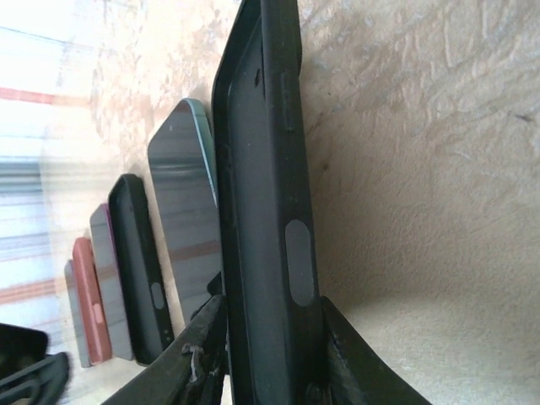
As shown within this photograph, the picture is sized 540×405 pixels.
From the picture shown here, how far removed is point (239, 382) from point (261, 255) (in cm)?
4.8

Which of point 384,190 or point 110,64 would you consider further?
point 110,64

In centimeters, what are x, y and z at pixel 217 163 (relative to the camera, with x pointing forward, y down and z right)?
(14.9, -1.7, -2.3)

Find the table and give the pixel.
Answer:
(422, 168)

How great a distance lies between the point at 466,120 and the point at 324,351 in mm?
69

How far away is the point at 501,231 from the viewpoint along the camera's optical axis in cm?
8.2

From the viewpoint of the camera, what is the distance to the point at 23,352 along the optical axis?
0.208 metres

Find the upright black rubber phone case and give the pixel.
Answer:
(266, 168)

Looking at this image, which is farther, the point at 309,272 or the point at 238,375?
the point at 238,375

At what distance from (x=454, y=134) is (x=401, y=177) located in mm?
19

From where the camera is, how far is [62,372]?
0.460ft

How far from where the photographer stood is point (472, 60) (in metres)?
0.084

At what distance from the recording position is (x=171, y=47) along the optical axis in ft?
0.686

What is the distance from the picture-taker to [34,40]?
43.1cm

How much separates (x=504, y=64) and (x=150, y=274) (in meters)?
0.237

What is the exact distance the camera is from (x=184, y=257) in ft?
0.655

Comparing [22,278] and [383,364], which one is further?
[22,278]

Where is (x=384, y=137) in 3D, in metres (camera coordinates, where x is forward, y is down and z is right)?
(0.104, -0.020, 0.037)

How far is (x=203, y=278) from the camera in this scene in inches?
7.20
